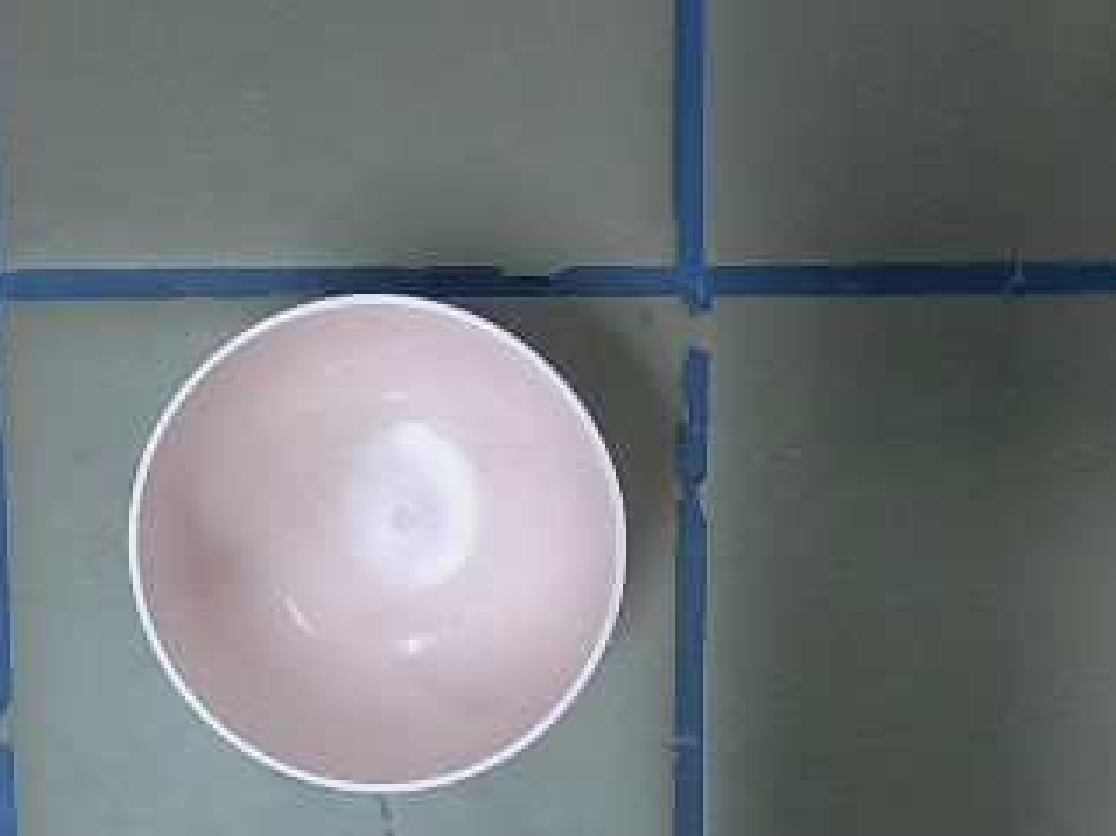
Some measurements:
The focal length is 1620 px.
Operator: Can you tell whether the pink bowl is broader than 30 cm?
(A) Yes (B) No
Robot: B
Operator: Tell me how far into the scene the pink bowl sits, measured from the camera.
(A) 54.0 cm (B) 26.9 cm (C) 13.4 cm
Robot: A
